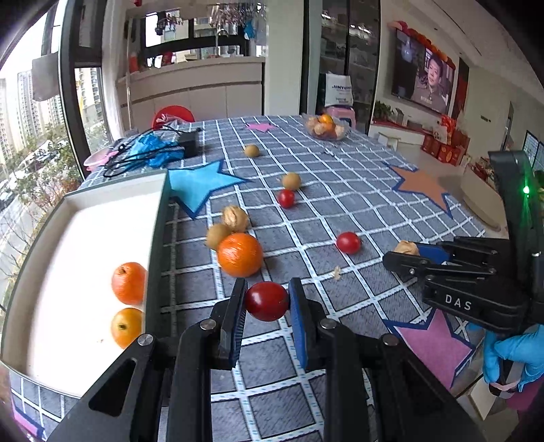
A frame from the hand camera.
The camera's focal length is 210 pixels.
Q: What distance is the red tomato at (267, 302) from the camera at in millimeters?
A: 104
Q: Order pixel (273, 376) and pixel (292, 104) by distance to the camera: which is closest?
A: pixel (273, 376)
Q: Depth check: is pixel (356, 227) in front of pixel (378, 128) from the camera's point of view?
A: Yep
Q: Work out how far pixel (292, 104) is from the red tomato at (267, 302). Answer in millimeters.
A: 1701
